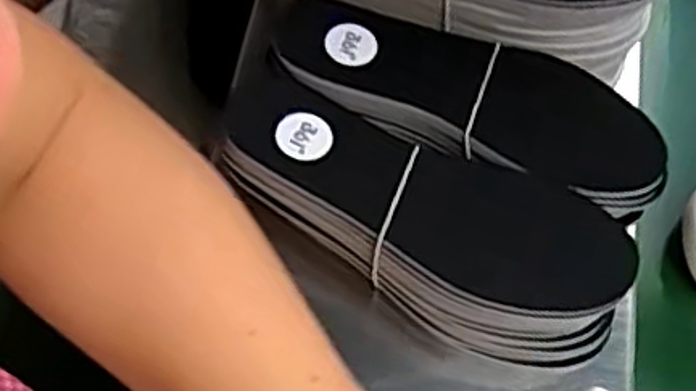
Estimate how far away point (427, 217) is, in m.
0.423
